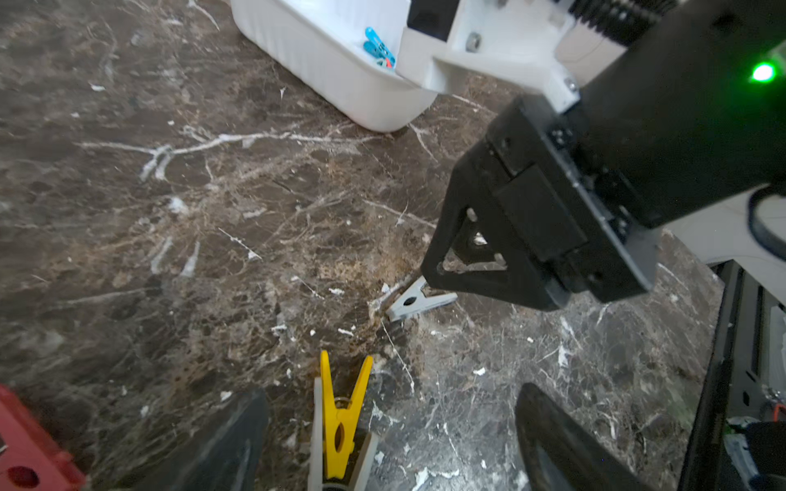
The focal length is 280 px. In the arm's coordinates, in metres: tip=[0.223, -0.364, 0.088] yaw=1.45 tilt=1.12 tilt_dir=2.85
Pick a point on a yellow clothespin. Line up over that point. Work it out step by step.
Yellow clothespin: at (339, 418)
Where the gripper would land: (348, 418)
Gap right in the picture ≈ -0.005 m
Gap up in the picture ≈ 0.000 m
Picture right, in the arm's axes = (cos(yaw), sin(yaw)) = (cos(1.45), sin(1.45)) = (0.121, 0.993)
Picture up, in the arm's axes = (-sin(yaw), cos(yaw)) = (-0.993, 0.121)
Move = gap right · picture right + gap up · picture up = -0.005 · (0.121, 0.993) + 0.000 · (-0.993, 0.121) = (-0.001, -0.005) m
Goal = tip + move = (0.223, -0.364) + (-0.001, -0.005) = (0.222, -0.369) m
Distance to move = √((-0.001)² + (-0.005)²) = 0.005 m
Already lined up (within 0.02 m)? 0.005 < 0.02, so yes
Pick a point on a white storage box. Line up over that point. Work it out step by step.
White storage box: at (309, 33)
Where the gripper would land: (348, 418)
Gap right in the picture ≈ -0.069 m
Gap up in the picture ≈ 0.265 m
Picture right, in the arm's axes = (cos(yaw), sin(yaw)) = (cos(1.45), sin(1.45)) = (0.121, 0.993)
Picture up, in the arm's axes = (-sin(yaw), cos(yaw)) = (-0.993, 0.121)
Move = gap right · picture right + gap up · picture up = -0.069 · (0.121, 0.993) + 0.265 · (-0.993, 0.121) = (-0.271, -0.036) m
Goal = tip + move = (0.223, -0.364) + (-0.271, -0.036) = (-0.048, -0.400) m
Distance to move = √((-0.271)² + (-0.036)²) = 0.273 m
Already lined up (within 0.02 m)? 0.273 ≥ 0.02, so no
